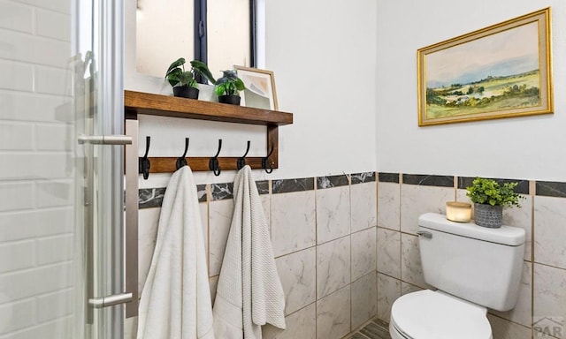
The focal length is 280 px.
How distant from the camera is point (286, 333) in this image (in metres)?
1.32

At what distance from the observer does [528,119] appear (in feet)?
4.07

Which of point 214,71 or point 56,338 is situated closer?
point 56,338

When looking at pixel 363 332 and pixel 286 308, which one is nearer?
pixel 286 308

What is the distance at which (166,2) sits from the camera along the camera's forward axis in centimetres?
112

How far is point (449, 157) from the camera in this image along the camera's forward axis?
4.86ft

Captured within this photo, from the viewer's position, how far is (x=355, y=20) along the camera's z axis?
5.45 ft

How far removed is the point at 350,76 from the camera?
1643 millimetres

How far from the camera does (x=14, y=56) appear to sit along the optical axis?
51 cm

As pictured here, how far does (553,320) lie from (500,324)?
0.67ft

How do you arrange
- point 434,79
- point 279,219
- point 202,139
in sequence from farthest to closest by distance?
point 434,79 → point 279,219 → point 202,139

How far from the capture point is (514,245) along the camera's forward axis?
45.3 inches

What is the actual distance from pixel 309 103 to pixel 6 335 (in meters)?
1.29

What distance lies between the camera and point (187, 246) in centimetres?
91

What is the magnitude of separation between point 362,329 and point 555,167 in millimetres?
1268

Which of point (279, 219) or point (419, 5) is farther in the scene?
point (419, 5)

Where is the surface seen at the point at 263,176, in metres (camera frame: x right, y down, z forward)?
(-0.09, 0.03, 1.25)

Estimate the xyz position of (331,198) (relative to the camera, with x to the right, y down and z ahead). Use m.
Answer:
(0.26, 0.15, 1.52)

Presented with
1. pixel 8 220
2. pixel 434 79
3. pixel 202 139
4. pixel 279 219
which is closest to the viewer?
pixel 8 220

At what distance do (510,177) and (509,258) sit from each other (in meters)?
0.37

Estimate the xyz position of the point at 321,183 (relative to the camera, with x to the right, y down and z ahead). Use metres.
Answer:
(0.20, 0.07, 1.47)

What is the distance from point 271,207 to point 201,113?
531mm

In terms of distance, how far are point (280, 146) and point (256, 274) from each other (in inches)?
22.5
